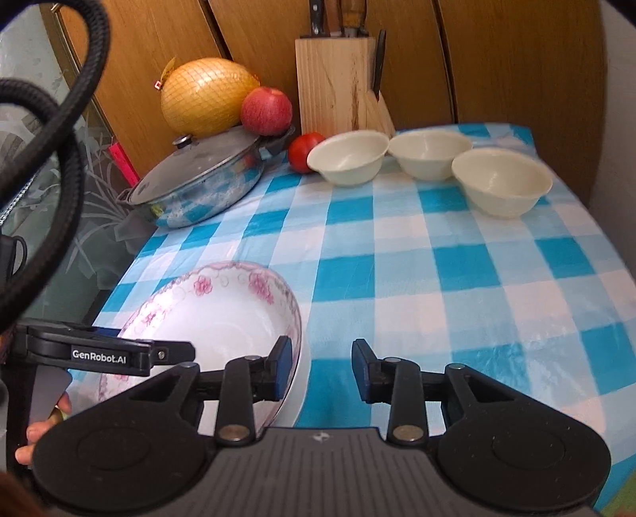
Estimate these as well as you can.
Q1. What distance is the netted yellow melon at pixel (x=207, y=96) from the camera at?
A1. 15 inches

Q2. Give me the range from the camera to the surface at (x=217, y=49).
A2. 16 inches

Q3. which one closer to camera, the wooden knife block at pixel (x=338, y=84) or the surface at (x=482, y=153)?
A3. the surface at (x=482, y=153)

Q4. Please give distance of the tomato at pixel (x=304, y=151) from the red apple at pixel (x=266, y=110).
A4. 3 inches

Q5. When you look at this picture and think about how far things are from the camera, which would you say is nearer, the tomato at pixel (x=304, y=151) or the surface at (x=346, y=436)?
A5. the surface at (x=346, y=436)

Q6. How far away does the surface at (x=195, y=310) sit from the point where this was shot?
A6. 9 inches

Q7. Work out how far the red apple at pixel (x=266, y=110) is from the camera's viewpoint.
A7. 15 inches

